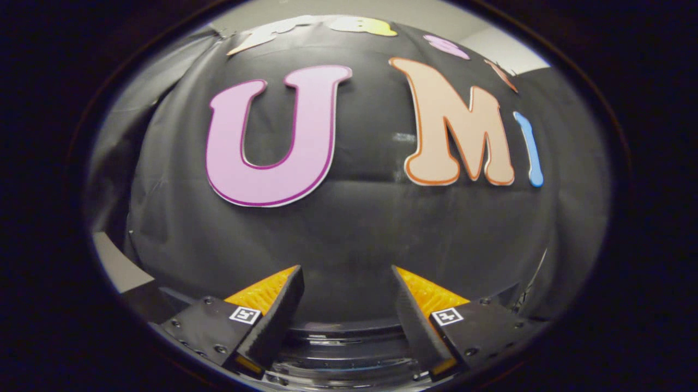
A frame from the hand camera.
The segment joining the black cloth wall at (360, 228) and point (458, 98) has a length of 34.4 cm.
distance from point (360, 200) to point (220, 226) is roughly 24.2 cm
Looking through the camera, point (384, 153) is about 25.1 cm away.
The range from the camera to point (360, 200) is 25.4 cm.
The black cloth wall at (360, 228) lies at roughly 25.8 cm from the camera.
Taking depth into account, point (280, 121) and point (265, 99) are 7.3 cm apart.
